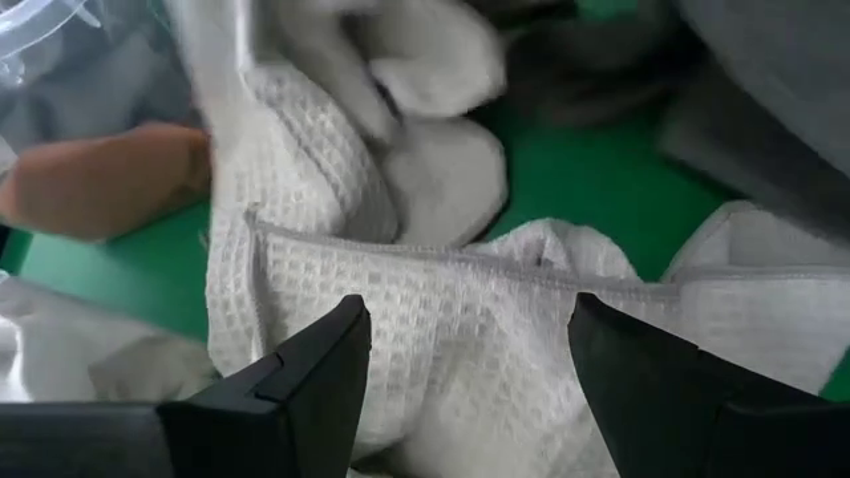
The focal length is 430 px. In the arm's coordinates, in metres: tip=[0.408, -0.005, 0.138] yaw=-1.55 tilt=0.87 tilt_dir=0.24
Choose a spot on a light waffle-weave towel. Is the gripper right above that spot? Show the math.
Light waffle-weave towel: pixel (438, 319)
Where the gripper would land: (491, 359)
Gap right in the picture ≈ -0.017 m
Gap up in the picture ≈ 0.012 m
Picture right, in the arm's axes = (cos(yaw), sin(yaw)) = (cos(-1.55), sin(-1.55)) = (0.021, -1.000)
Picture up, in the arm's axes = (-sin(yaw), cos(yaw)) = (1.000, 0.021)
Move = gap right × picture right + gap up × picture up = -0.017 × (0.021, -1.000) + 0.012 × (1.000, 0.021) = (0.012, 0.017) m
Target = tip + move = (0.408, -0.005) + (0.012, 0.017) = (0.420, 0.012) m
Length of the move = √(0.012² + 0.017²) = 0.021 m
Lined up (within 0.02 m)? 0.021 ≥ 0.02, so no
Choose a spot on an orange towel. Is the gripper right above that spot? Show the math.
Orange towel: pixel (108, 179)
Where the gripper would land: (491, 359)
Gap right in the picture ≈ -0.212 m
Gap up in the picture ≈ 0.111 m
Picture right, in the arm's axes = (cos(yaw), sin(yaw)) = (cos(-1.55), sin(-1.55)) = (0.021, -1.000)
Picture up, in the arm's axes = (-sin(yaw), cos(yaw)) = (1.000, 0.021)
Move = gap right × picture right + gap up × picture up = -0.212 × (0.021, -1.000) + 0.111 × (1.000, 0.021) = (0.107, 0.214) m
Target = tip + move = (0.408, -0.005) + (0.107, 0.214) = (0.515, 0.209) m
Length of the move = √(0.107² + 0.214²) = 0.239 m
Lined up (within 0.02 m)? 0.239 ≥ 0.02, so no
